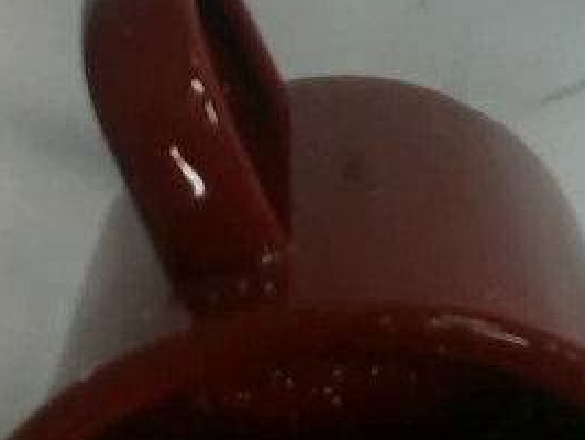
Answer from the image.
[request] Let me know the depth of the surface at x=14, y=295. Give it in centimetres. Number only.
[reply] 31.8
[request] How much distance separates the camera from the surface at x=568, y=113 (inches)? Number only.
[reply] 11.5
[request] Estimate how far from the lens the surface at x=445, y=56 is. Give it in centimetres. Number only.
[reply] 29.3
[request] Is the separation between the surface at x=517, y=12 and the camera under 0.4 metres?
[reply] yep
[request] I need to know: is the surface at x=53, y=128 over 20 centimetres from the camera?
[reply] yep
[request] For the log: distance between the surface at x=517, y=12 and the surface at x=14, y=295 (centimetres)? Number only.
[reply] 13.3
